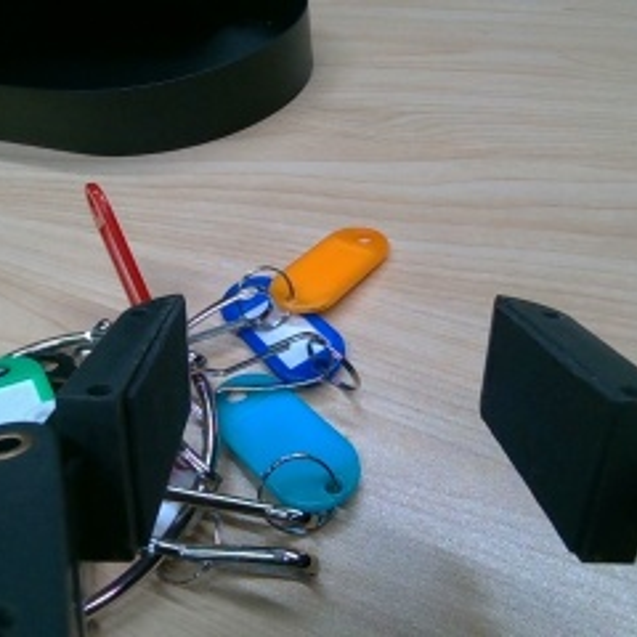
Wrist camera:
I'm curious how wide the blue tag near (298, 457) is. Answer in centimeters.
2.2 centimeters.
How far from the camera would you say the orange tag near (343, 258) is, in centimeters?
18.3 centimeters.
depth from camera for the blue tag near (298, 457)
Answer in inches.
5.1 inches.
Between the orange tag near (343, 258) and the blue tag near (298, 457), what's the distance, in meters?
0.074 meters.
